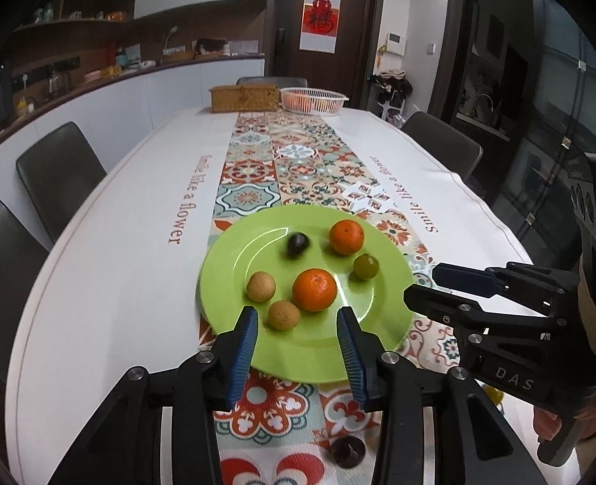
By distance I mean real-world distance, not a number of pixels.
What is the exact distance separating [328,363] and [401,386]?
12.1 cm

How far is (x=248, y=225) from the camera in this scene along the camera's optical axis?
0.28 meters

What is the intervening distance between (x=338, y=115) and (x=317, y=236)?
748 millimetres

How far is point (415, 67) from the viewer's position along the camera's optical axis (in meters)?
1.47

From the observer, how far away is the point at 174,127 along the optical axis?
656 millimetres

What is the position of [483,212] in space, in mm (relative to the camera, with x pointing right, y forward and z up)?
(419, 421, 72)

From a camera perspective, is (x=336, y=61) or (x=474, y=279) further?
(x=336, y=61)

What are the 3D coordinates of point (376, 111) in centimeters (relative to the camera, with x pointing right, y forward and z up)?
(71.5, 188.8, 120.3)

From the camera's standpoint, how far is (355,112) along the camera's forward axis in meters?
0.93

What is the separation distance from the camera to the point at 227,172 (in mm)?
415

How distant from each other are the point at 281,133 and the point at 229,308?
0.53 metres

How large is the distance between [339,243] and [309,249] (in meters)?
0.04

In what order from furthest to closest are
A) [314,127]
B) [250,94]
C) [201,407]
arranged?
[250,94], [314,127], [201,407]

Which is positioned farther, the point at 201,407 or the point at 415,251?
the point at 415,251

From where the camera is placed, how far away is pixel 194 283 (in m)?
0.23

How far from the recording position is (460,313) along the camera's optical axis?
10.2cm

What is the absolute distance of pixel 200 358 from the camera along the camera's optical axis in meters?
0.07
